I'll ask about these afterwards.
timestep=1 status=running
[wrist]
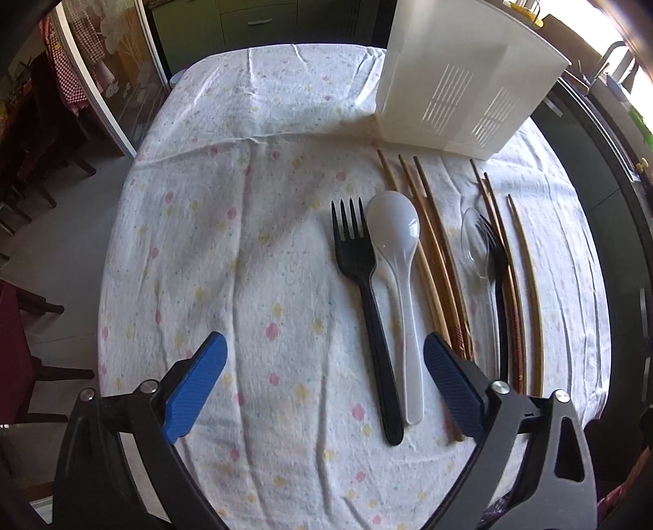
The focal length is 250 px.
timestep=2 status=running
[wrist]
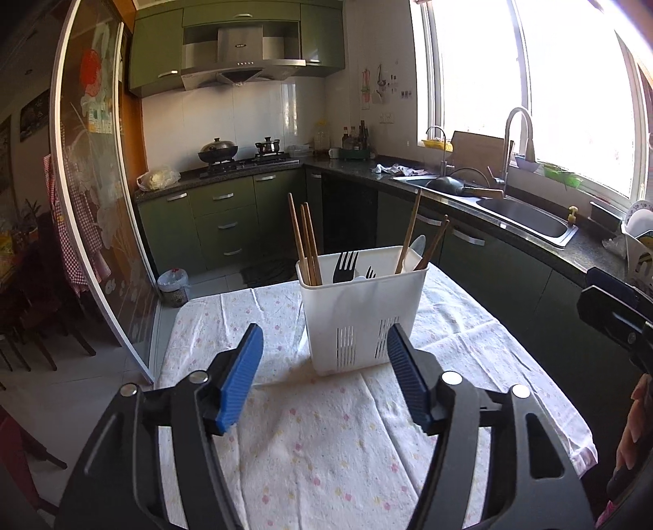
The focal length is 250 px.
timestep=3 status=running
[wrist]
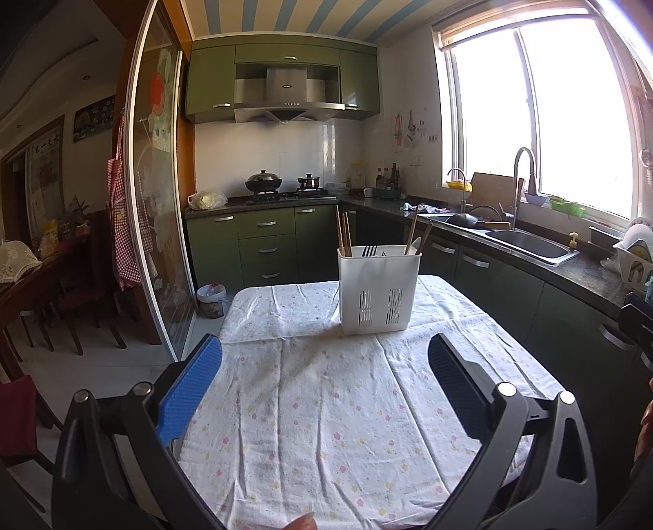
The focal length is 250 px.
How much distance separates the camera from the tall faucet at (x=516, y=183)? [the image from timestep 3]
about 91.5 cm
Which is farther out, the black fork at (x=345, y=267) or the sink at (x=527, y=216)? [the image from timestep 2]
the sink
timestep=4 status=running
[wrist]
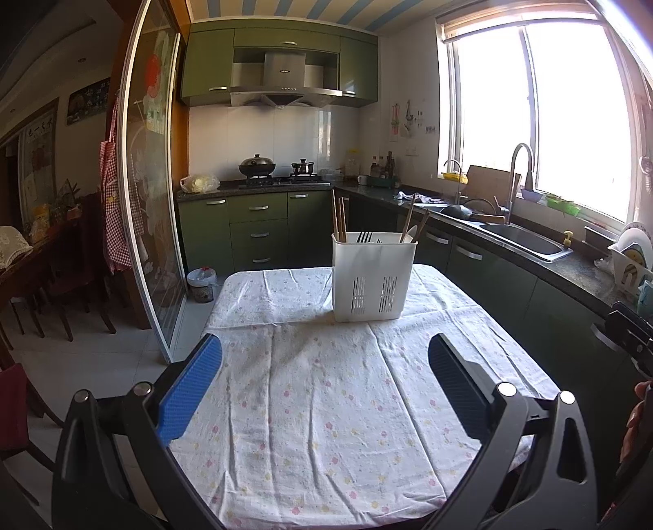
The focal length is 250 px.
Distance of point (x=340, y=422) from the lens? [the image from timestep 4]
about 26.9 cm
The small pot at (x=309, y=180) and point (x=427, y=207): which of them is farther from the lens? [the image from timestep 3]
the small pot at (x=309, y=180)
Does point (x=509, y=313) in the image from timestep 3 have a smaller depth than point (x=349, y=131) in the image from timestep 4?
yes
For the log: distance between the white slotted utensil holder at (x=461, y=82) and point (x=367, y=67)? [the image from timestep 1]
about 19.0 cm
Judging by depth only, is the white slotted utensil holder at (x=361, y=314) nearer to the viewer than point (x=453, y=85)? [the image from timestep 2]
yes
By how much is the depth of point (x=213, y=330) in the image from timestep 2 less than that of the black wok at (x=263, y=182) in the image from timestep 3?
157.2 cm
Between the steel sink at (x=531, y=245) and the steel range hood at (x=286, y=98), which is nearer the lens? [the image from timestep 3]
the steel sink
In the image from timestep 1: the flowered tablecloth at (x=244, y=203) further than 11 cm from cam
yes
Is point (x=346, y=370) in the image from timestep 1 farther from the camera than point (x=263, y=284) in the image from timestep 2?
no
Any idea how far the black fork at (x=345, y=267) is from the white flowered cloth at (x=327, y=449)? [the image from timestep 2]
about 22.3 cm
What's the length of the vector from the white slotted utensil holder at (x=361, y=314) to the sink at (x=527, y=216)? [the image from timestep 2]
about 101.1 cm
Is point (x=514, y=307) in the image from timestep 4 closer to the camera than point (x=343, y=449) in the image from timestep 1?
no
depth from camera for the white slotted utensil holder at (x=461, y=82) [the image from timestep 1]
about 12.9 cm
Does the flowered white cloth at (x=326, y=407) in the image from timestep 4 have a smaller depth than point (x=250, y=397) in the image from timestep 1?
no
